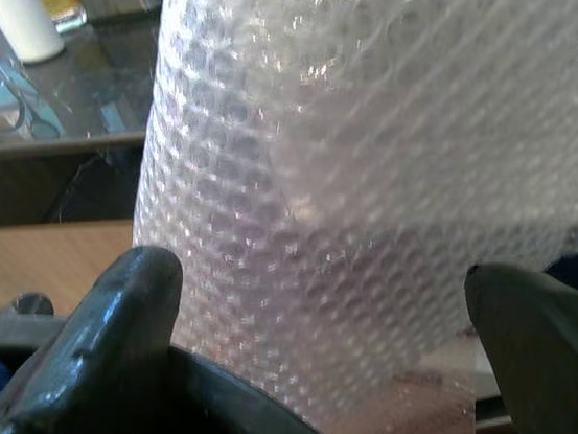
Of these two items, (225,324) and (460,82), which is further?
(225,324)

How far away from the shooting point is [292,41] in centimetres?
9.6

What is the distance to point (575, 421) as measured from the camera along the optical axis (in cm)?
6.7

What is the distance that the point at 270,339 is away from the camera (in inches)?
6.17

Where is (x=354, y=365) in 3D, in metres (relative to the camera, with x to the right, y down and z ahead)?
(0.026, 0.058, 0.167)

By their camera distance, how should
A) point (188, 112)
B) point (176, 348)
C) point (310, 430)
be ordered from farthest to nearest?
point (188, 112) → point (176, 348) → point (310, 430)

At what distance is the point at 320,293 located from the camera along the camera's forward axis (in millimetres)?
144

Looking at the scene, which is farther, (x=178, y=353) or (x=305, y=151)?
(x=305, y=151)

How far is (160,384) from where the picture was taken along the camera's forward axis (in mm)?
82

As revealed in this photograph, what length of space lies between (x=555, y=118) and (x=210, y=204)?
4.33 inches

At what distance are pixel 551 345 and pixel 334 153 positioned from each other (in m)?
0.064

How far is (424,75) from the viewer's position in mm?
102

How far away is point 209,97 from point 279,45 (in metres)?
0.025

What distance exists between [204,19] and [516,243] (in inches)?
5.62

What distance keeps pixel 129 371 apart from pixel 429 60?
3.59 inches

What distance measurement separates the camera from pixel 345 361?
164 millimetres

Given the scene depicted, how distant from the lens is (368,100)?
0.337ft

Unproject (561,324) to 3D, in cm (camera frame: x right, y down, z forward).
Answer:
(4.4, 1.7, 6.8)

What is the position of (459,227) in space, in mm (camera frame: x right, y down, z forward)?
(59, 4, 148)

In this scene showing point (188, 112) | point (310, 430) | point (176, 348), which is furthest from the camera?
point (188, 112)

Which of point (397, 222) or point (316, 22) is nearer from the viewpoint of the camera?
point (316, 22)

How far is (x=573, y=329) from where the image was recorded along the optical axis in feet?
0.219

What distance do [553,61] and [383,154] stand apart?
5.4 centimetres
